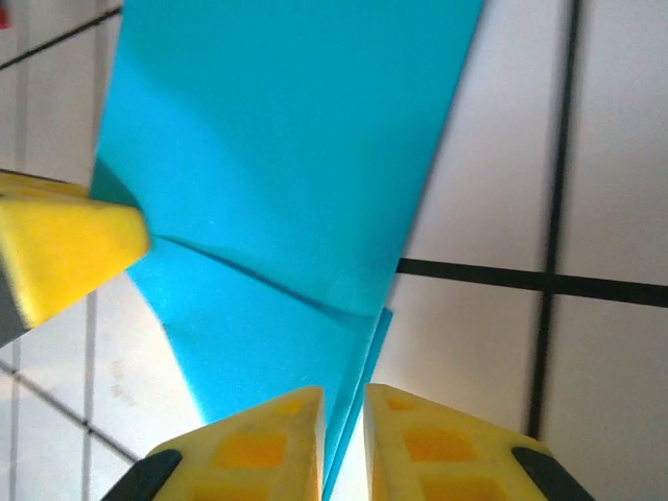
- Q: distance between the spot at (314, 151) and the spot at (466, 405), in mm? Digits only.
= 75
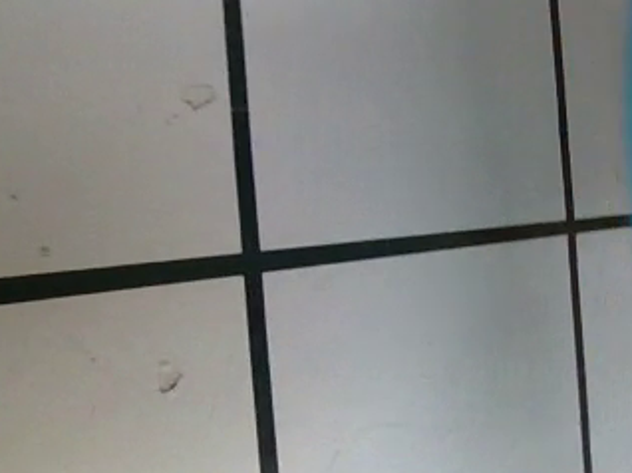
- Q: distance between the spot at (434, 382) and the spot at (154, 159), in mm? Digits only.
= 79
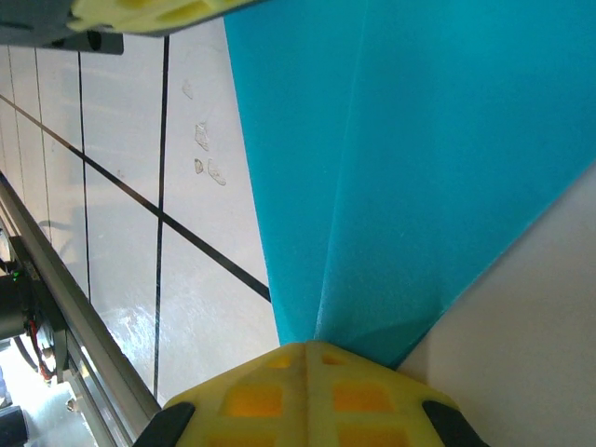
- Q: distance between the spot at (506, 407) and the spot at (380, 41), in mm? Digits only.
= 70
